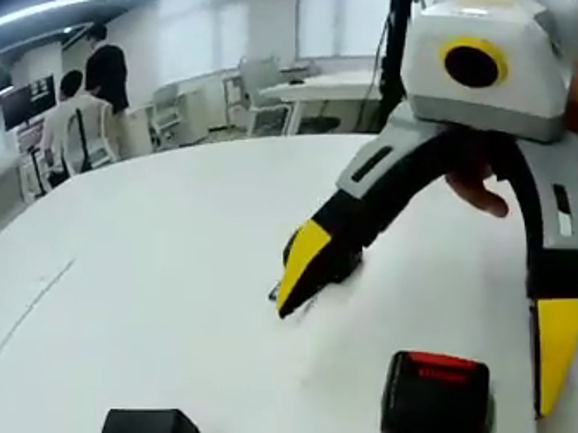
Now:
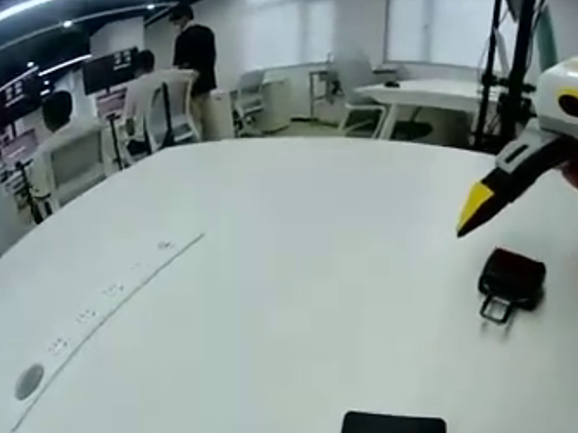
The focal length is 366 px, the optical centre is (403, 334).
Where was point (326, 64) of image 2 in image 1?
[238, 69]
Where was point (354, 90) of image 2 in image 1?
[259, 92]
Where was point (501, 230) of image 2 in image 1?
hidden
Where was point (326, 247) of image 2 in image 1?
[166, 251]
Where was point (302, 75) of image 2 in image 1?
[216, 83]
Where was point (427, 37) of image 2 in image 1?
[338, 30]
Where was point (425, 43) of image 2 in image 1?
[336, 37]
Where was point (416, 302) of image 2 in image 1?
[227, 289]
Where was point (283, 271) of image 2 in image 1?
[125, 280]
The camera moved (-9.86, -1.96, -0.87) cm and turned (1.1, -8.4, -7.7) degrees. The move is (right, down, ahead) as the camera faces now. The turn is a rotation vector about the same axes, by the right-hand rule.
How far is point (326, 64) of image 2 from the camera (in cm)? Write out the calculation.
In image 1: (238, 69)
Lens distortion: too large to triangulate
Estimated depth: about 339.8 cm
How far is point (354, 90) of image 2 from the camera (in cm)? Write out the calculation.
In image 1: (259, 92)
Lens distortion: too large to triangulate
Estimated depth: about 174.6 cm
